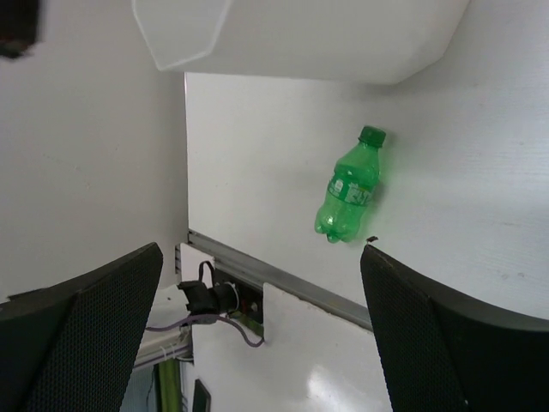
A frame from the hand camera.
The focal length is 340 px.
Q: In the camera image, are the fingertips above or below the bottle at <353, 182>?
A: below
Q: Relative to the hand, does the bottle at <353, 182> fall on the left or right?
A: right
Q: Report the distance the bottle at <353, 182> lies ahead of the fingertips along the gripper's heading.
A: 0.212 m
